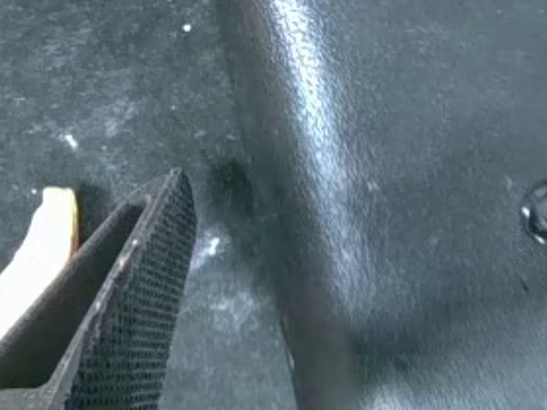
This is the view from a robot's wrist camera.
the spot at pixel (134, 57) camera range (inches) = 5.3
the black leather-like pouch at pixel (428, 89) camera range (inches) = 3.7
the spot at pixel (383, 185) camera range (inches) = 3.9
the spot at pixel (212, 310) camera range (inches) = 5.8
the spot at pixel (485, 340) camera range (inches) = 4.1
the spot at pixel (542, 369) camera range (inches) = 4.2
